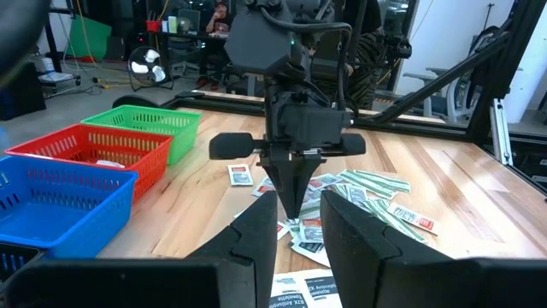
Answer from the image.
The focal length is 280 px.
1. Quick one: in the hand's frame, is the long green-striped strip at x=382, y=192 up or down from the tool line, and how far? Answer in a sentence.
Move 13.5 cm down.
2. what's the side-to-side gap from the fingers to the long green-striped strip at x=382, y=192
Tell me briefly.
Roughly 14.9 cm to the right.
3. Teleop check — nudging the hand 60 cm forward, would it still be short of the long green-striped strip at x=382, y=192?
no
